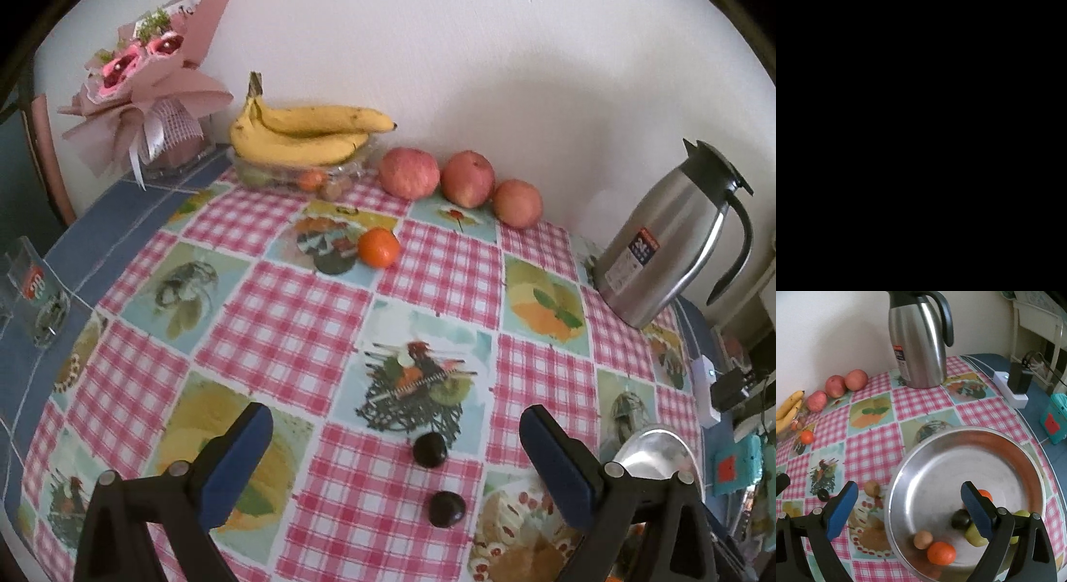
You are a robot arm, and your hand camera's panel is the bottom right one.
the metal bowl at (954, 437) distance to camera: 21.1 centimetres
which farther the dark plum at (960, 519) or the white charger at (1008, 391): The white charger
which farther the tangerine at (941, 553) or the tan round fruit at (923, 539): The tan round fruit
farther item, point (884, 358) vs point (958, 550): Point (884, 358)
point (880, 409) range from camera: 30.7 centimetres
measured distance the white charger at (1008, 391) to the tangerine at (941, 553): 33.4 centimetres
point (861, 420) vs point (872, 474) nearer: Point (872, 474)
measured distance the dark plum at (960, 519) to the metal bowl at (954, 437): 12.1 centimetres
